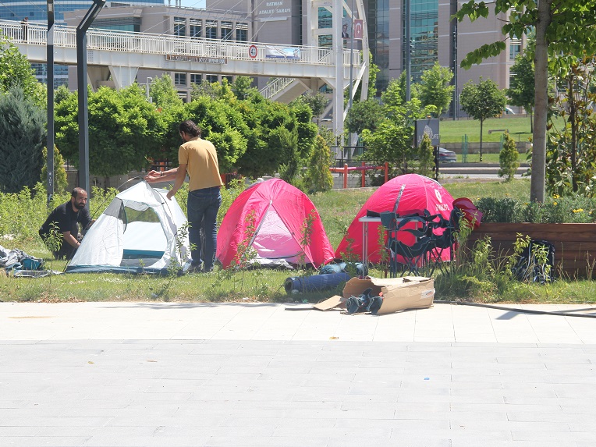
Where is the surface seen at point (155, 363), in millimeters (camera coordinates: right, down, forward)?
(-1081, 1066, 6454)

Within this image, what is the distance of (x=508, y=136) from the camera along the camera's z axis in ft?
86.9

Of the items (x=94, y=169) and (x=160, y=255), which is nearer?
(x=160, y=255)

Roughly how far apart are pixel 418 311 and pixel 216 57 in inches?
1331

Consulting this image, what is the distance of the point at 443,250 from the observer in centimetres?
1079

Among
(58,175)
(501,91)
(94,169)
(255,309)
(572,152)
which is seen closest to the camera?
(255,309)

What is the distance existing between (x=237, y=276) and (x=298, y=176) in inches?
661

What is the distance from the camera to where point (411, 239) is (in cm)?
1116

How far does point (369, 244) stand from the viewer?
454 inches

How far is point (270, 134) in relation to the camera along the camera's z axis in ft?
96.7

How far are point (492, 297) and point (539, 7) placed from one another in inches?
137

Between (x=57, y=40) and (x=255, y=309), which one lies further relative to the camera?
(x=57, y=40)

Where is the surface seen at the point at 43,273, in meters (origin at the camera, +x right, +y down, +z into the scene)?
(-3.16, 0.62, 10.52)

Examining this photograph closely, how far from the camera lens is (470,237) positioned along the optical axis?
31.8ft

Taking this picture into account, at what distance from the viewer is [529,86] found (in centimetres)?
4823

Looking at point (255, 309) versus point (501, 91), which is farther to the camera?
point (501, 91)

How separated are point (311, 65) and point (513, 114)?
131 feet

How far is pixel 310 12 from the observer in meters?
50.8

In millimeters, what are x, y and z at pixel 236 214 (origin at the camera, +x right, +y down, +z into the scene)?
(-854, -120, 11879)

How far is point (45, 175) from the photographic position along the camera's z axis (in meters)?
22.6

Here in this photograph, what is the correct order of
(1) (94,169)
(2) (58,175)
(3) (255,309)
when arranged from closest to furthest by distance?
(3) (255,309), (2) (58,175), (1) (94,169)

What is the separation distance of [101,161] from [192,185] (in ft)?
56.8

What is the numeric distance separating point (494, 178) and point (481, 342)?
25.1 meters
